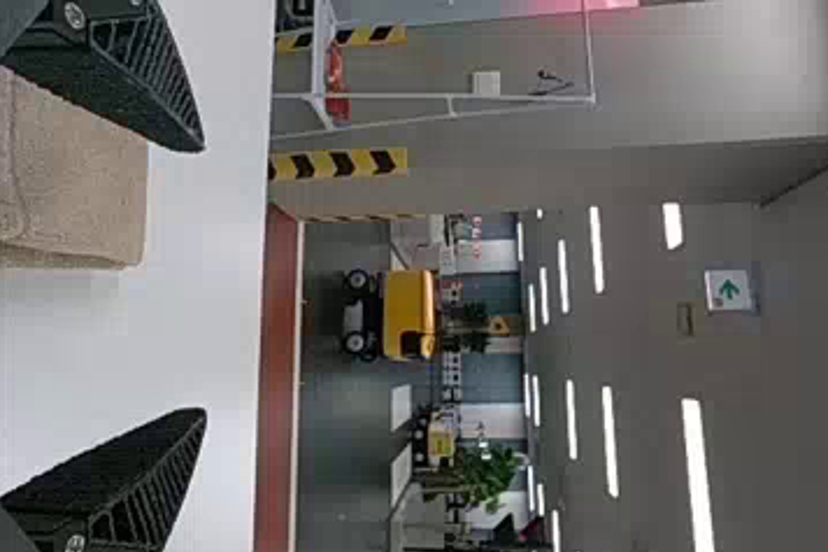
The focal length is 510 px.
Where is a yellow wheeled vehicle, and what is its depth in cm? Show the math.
Location: (389, 313)
Edge pixels: (389, 273), (389, 357)
Apparent size = 357 - 273 = 84 px
True size ≈ 69.8 cm
Depth = focal length × true size / apparent size = 510 × 69.8 / 84 = 423.8 cm
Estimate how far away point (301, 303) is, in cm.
323.7
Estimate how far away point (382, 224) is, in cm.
615.4
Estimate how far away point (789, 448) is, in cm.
265.8
